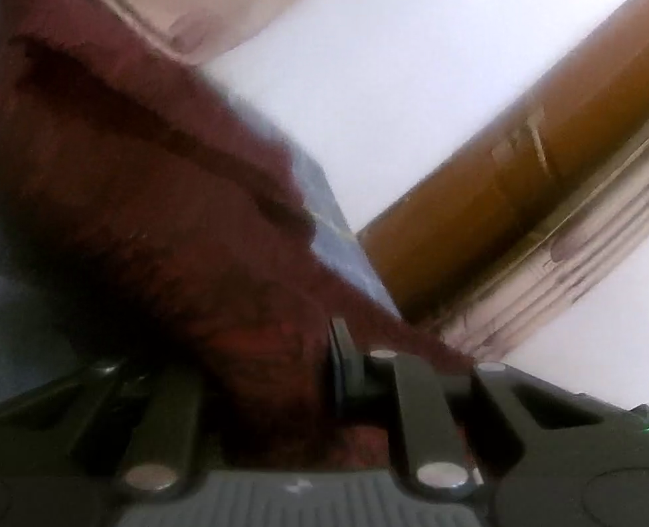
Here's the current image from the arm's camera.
The distance from the camera to the spot at pixel column 301, row 91 comes out to 86 cm.
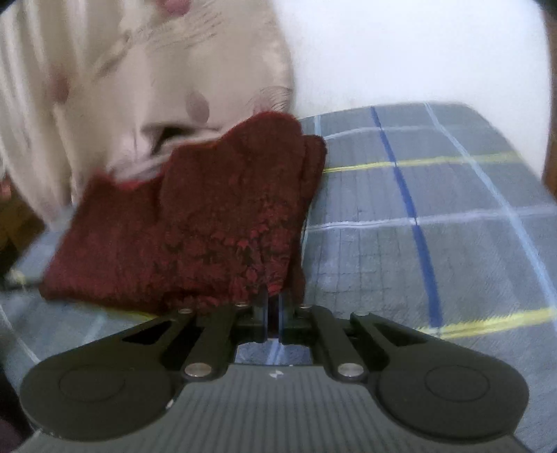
The distance from the camera to the spot at pixel column 101, row 62 comes out to 46 cm.
